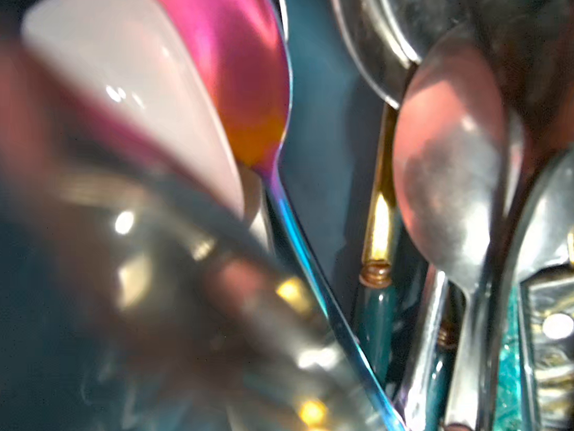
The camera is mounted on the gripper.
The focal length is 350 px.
camera-to-point (477, 323) distance: 8 centimetres.
point (468, 320) camera distance: 8 centimetres.
measured depth of point (389, 334): 9 centimetres.
distance from camera to point (431, 307): 8 centimetres.
point (389, 334) ↔ point (422, 67) distance: 6 centimetres.
point (277, 39) depth: 7 centimetres.
straight-line distance point (277, 39) to point (477, 323): 7 centimetres.
point (422, 67)/point (439, 326) farther from lens: Point (439, 326).
